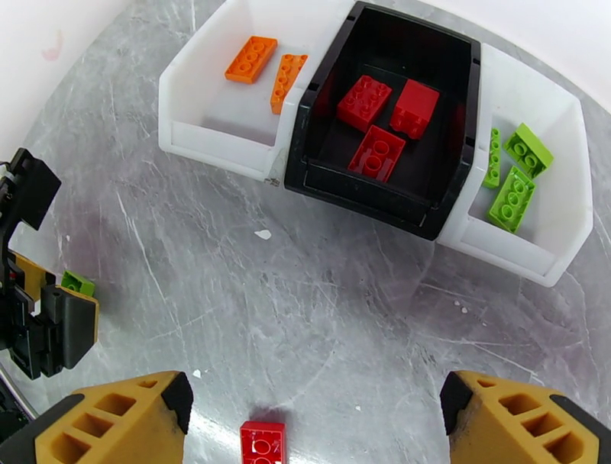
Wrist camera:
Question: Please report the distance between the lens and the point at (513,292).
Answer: 23.9 centimetres or so.

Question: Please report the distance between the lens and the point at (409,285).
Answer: 24.4 centimetres or so.

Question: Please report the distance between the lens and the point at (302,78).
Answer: 20.4 centimetres or so.

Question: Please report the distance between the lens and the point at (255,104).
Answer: 29.0 centimetres or so.

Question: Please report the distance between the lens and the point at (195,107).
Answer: 26.6 centimetres or so.

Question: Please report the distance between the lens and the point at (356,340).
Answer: 23.5 centimetres or so.

